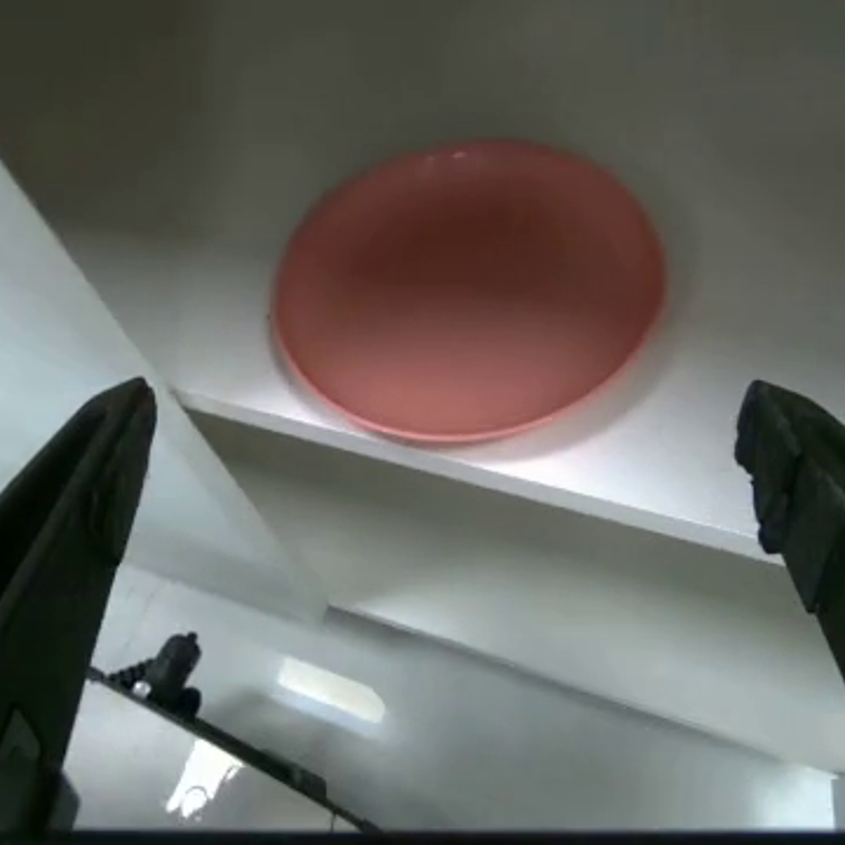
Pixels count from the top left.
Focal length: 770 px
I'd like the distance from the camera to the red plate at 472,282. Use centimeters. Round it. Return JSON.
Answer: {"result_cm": 31}
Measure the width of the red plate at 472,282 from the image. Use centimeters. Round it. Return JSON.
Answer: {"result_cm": 16}
